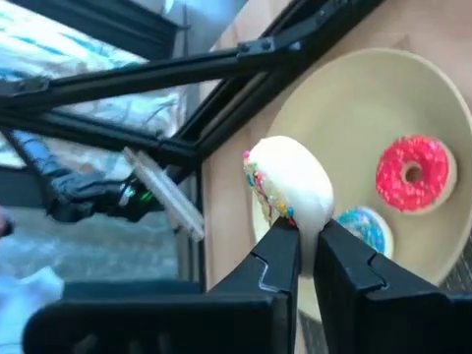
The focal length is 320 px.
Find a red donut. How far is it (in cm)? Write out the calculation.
Location: (415, 175)
Opposite edges: (376, 174), (455, 174)
Size in pixels = 455 - 376 = 79 px
Actual size ≈ 5.0 cm
Distance = focal length · actual size / size in pixels = 320 · 5.0 / 79 = 20.3 cm
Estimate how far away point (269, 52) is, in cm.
29.4
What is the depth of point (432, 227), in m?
0.190
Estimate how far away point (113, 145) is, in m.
0.388
